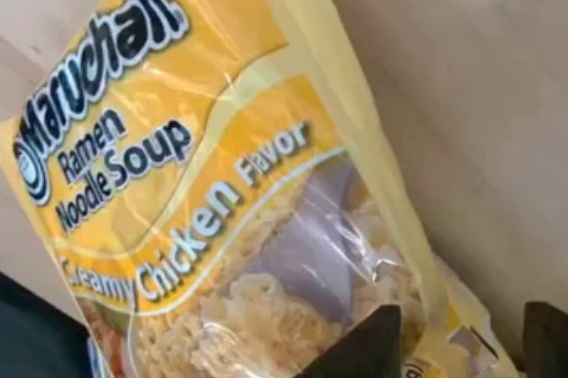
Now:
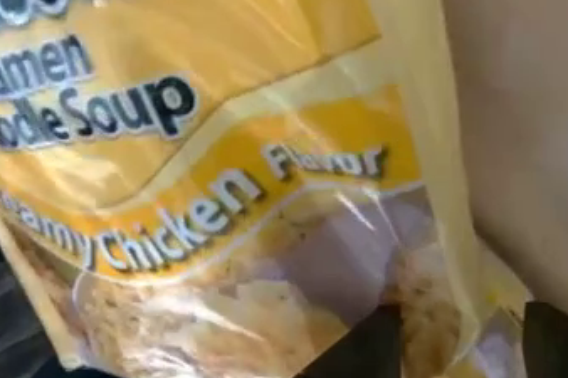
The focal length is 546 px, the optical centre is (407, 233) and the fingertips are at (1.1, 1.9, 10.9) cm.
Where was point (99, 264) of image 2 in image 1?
[140, 302]
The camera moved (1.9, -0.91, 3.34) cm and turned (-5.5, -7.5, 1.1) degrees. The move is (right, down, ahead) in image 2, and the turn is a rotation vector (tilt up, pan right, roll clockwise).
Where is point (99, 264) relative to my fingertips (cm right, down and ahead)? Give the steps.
Match in image 1: (140, 302)
Lens distortion: small
Corrected for the turn = (140, 302) rotated by (5.5, 7.5, -1.1) degrees = (226, 251)
Shift in x = 226 - 99 = 127 px
Pixels from centre = 226 - 407 = -181 px
Depth = (focal length · move right - pixels from centre · move ahead) / shift = (546 · 1.9 - (-181) · 3.34) / 127 = (1037.4 - (-604.54)) / 127 = 1641.94 / 127 = 12.9 cm
Right of the camera = (x - centre x) · depth / focal length = (99 - 407) · 12.9 / 546 = -7.3 cm
Down from the camera = (y - centre y) · depth / focal length = (264 - 233) · 12.9 / 546 = 0.7 cm
Offset = (right, down, depth) - fingertips = (-7.3, 0.7, 12.9) - (1.1, 1.9, 10.9) = (-8.4, -1.2, 2.0) cm
Is that point where the fingertips would close? no
